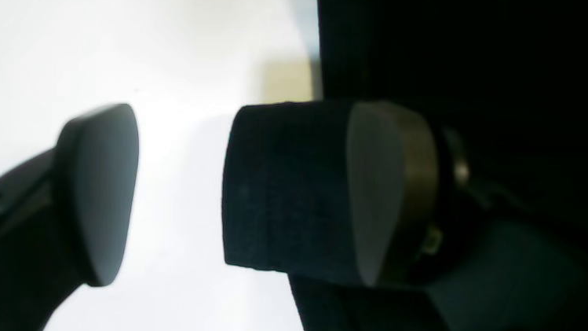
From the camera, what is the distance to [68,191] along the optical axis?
0.240 feet

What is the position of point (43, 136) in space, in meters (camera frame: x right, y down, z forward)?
(-0.105, -0.012, 0.169)

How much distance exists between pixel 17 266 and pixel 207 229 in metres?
0.097

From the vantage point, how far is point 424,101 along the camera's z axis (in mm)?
138

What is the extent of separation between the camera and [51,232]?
2.86 inches

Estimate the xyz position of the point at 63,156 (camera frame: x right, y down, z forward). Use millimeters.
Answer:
(-42, -2, 74)

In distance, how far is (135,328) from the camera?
166 mm

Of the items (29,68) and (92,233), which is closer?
(92,233)

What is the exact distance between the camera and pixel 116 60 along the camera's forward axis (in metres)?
0.165

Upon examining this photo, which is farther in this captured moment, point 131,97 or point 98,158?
point 131,97

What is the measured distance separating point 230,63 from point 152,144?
0.144 feet

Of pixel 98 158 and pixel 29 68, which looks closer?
pixel 98 158

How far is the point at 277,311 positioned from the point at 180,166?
6.6 cm

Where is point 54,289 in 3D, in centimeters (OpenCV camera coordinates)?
(-4.5, 2.3, 7.7)

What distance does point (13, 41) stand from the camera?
0.559ft

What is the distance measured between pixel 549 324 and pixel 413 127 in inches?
1.41

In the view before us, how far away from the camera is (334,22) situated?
0.489 ft

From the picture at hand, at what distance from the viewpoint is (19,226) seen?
65 mm

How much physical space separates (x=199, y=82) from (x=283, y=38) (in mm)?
36

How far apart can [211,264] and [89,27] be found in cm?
10.8

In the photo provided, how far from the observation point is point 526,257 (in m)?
0.067
